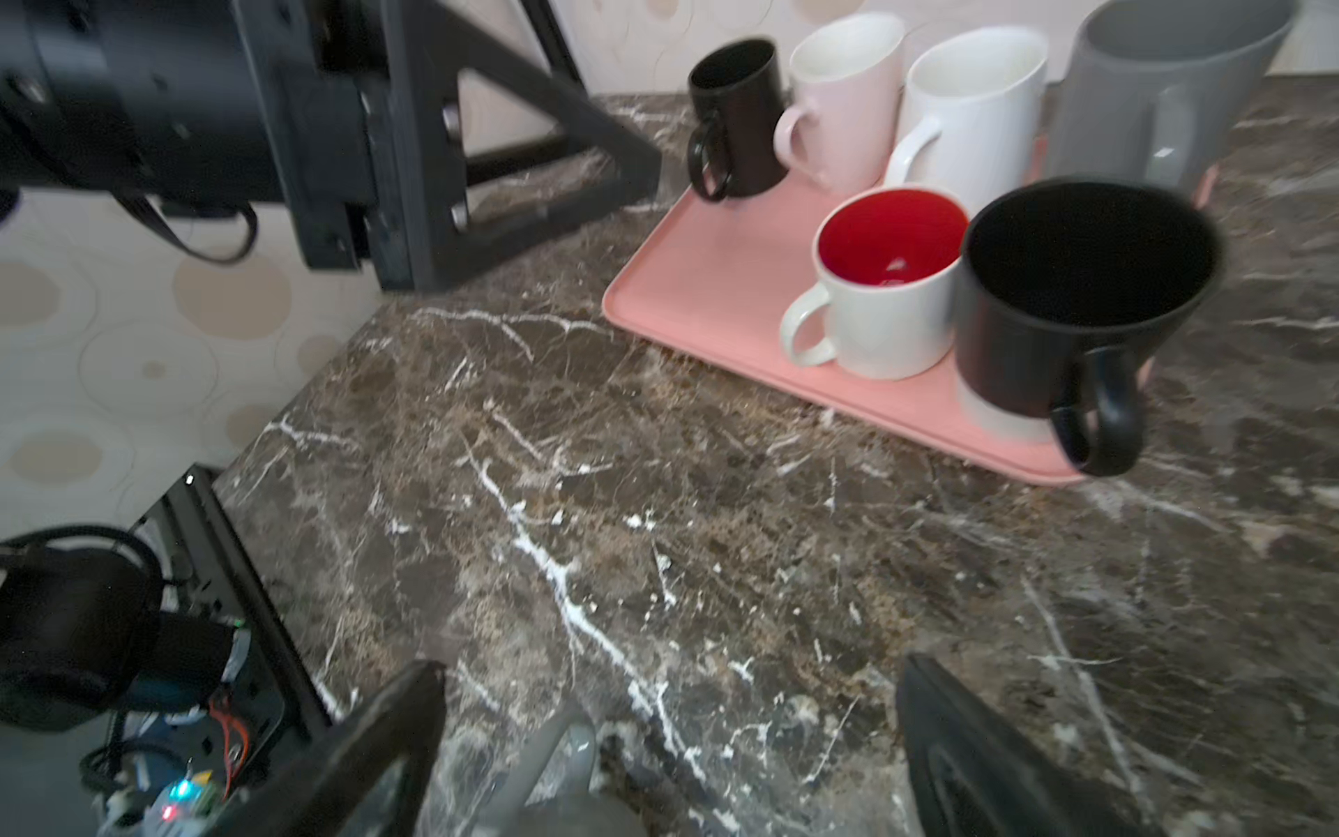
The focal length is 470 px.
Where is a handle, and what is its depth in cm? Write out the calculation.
Pixel: (1104, 446)
Opposite edges: (1087, 352), (1106, 476)
Apparent span = sqrt((1106 - 1087)**2 + (476 - 352)**2) = 125 px
Real span ~ 4.7 cm
Depth = focal length * real span / apparent span = 470 * 4.7 / 125 = 17.7 cm
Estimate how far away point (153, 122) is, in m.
0.118
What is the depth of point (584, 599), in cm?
30.7
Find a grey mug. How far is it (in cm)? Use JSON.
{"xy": [1160, 111], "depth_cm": 22.2}
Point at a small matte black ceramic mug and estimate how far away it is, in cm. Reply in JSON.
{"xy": [741, 129], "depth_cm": 41.0}
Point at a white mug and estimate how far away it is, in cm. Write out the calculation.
Pixel: (969, 120)
Opposite edges: (902, 101), (1036, 129)
Apparent span = sqrt((1036 - 902)**2 + (129 - 101)**2) = 137 px
Real span ~ 8.6 cm
Depth = focal length * real span / apparent span = 470 * 8.6 / 137 = 29.5 cm
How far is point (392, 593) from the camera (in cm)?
36.3
